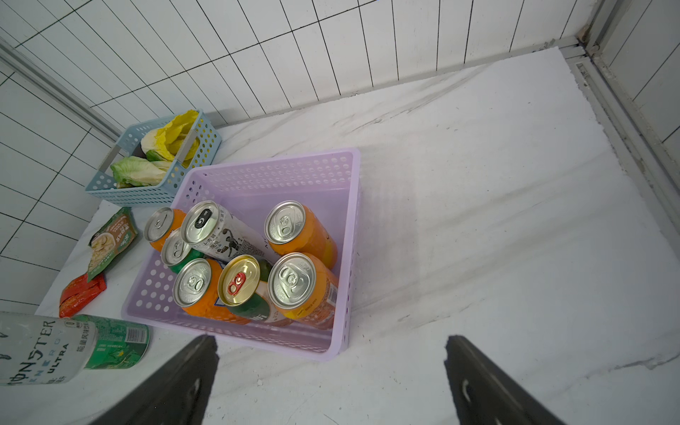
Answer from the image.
As the crow flies, the orange can at (303, 284) to the basket at (159, 193) is 441 millimeters.
Edge to edge, the orange can at (303, 284) spans 74 millimeters.
In this image, the depth of the snack packet at (117, 233) is roughly 563 millimeters.
The estimated depth of the red packet at (81, 291) from the camera is 516 millimeters.
